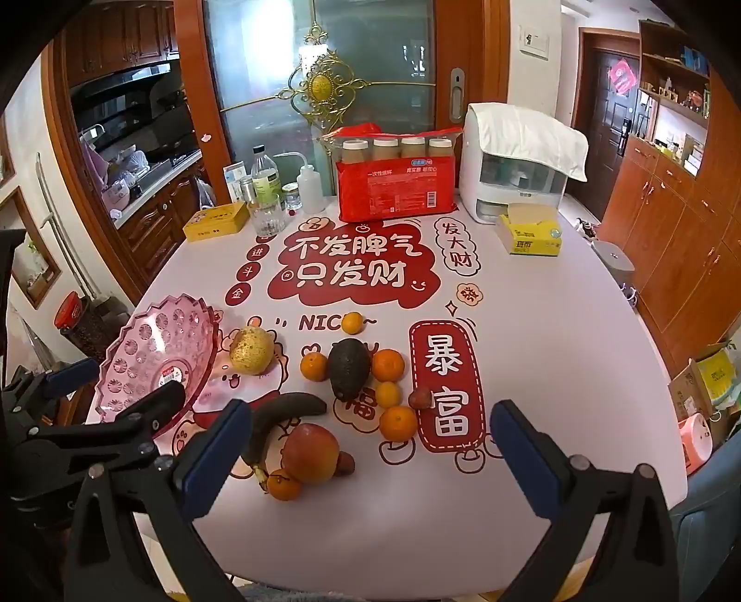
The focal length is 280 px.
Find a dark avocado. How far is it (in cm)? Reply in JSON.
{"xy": [348, 362], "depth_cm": 34.7}
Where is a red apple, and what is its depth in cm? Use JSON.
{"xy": [312, 448], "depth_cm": 26.7}
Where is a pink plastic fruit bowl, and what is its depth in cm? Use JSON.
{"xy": [166, 343], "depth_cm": 41.7}
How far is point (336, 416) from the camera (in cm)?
35.2
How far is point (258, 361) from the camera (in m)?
0.37
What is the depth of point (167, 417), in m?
0.11
